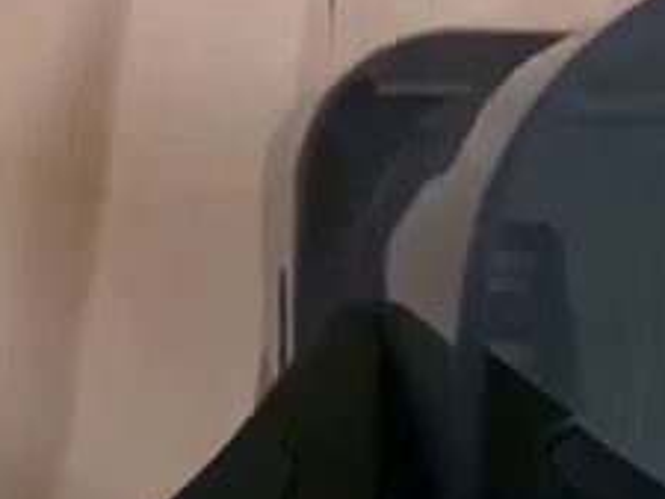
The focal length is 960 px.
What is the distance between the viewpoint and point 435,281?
90 millimetres

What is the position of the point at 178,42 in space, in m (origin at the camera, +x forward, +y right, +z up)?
(0.210, -0.034, 0.046)

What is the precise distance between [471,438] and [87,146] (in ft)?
0.501

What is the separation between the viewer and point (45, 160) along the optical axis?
20.6 cm

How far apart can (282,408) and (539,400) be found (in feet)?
0.070

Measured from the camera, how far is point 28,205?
0.207 meters

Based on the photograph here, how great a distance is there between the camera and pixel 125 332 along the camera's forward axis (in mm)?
215

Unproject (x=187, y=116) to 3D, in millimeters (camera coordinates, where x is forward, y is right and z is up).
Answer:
(212, -33, 30)

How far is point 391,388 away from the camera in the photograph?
0.288 ft

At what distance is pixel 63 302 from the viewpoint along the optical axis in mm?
211

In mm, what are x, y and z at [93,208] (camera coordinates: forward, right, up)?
(210, -53, 9)

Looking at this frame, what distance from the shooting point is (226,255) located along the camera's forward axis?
218 millimetres

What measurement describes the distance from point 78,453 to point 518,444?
16.3 centimetres

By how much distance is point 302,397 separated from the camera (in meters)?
0.080

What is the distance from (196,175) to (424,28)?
6.4 centimetres

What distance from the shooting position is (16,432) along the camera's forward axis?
0.698ft
